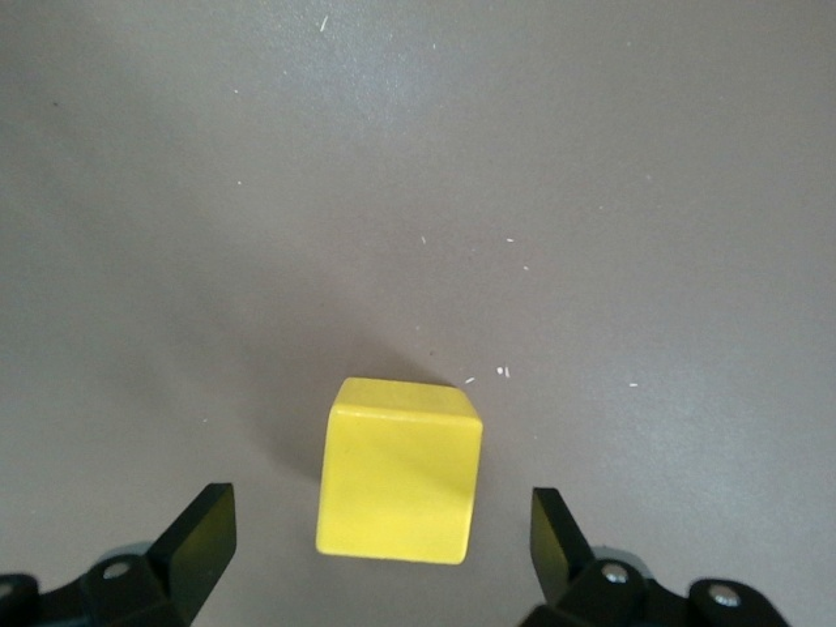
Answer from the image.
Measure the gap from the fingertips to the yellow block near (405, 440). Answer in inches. About 0.9 in
